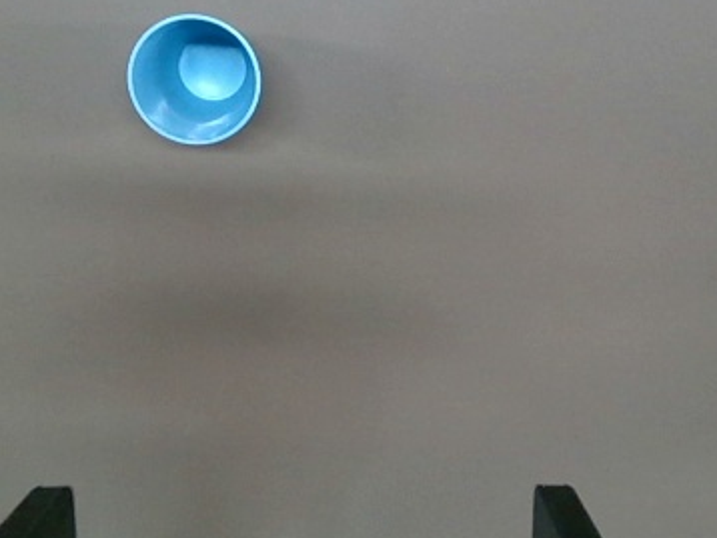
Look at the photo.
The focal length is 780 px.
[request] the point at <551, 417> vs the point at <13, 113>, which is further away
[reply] The point at <551, 417>, by depth.
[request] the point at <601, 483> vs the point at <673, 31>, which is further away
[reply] The point at <601, 483>, by depth.
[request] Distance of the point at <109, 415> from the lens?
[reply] It's 647 millimetres away.
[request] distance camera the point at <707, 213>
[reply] Approximately 624 millimetres.
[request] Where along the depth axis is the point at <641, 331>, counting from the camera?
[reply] Approximately 657 millimetres.
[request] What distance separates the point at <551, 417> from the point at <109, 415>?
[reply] Around 373 millimetres.
